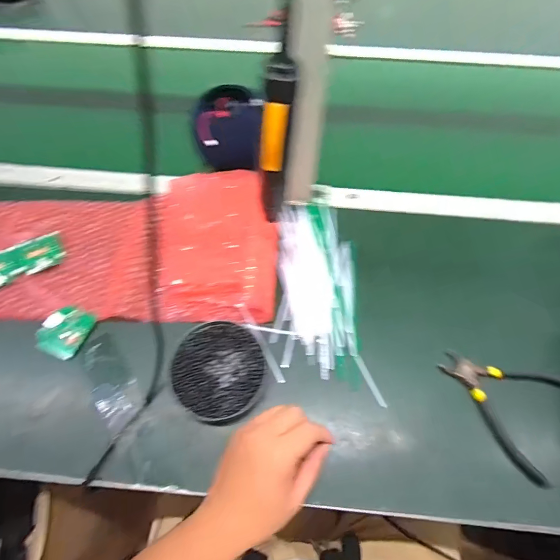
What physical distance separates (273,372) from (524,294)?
0.346 metres

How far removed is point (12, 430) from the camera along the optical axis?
674 millimetres

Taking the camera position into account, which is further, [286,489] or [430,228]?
[430,228]

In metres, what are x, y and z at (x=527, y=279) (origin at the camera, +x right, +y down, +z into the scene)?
(0.325, 0.000, 0.459)

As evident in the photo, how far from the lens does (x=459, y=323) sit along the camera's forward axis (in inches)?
19.90

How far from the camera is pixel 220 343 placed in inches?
16.66

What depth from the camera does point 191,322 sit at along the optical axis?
16.91 inches

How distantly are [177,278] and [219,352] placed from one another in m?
0.110

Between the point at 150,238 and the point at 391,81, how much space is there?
27.41 inches

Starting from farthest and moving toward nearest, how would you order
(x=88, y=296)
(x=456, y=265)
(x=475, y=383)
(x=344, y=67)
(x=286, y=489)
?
1. (x=344, y=67)
2. (x=456, y=265)
3. (x=88, y=296)
4. (x=475, y=383)
5. (x=286, y=489)

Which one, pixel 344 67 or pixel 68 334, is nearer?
pixel 68 334

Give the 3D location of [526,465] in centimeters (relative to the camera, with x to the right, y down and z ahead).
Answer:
(26.5, 20.0, 37.5)

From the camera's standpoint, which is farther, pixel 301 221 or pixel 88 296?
pixel 301 221

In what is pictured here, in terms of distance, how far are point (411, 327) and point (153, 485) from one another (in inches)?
15.62

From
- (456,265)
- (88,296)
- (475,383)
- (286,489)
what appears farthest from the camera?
(456,265)

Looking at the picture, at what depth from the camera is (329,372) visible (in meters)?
0.415

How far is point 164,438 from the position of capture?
37.9 centimetres

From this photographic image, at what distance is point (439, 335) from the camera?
20.35 inches

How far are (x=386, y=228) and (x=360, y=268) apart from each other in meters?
0.072

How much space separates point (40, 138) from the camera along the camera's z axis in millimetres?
877

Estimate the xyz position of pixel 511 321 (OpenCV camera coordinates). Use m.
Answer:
(0.312, 0.056, 0.471)

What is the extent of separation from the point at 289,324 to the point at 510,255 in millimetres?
314

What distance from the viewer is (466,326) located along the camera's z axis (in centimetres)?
50.1
